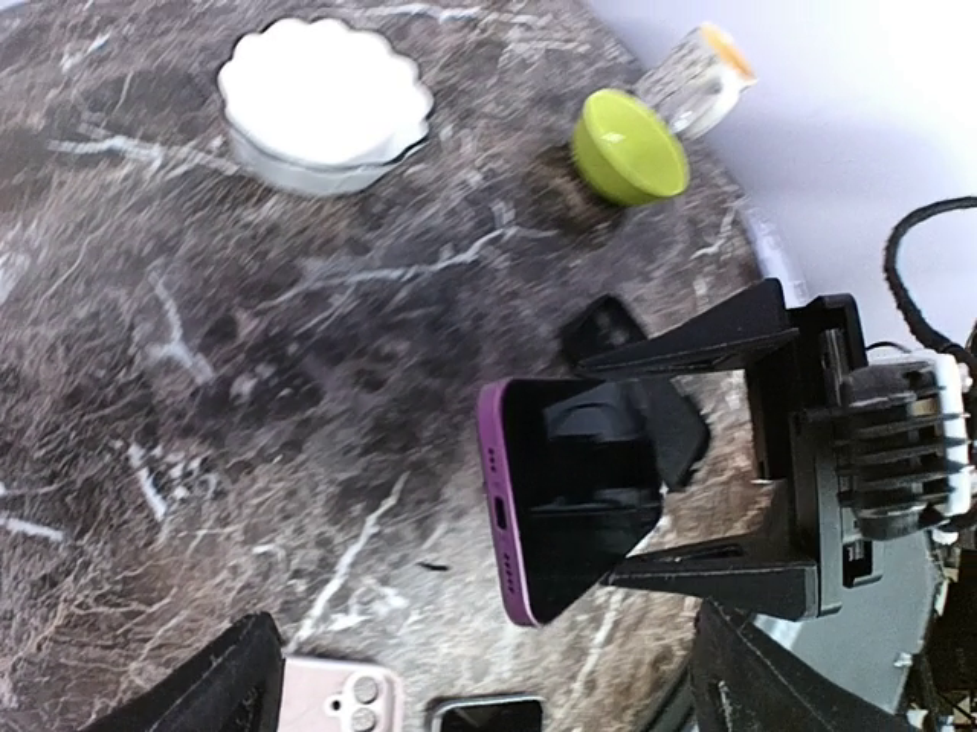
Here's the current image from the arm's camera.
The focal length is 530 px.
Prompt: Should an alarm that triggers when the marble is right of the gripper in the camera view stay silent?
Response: yes

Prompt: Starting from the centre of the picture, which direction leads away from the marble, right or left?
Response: right

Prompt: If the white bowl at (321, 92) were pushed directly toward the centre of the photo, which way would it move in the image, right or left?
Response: right

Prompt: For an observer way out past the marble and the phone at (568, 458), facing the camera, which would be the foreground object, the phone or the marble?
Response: the marble

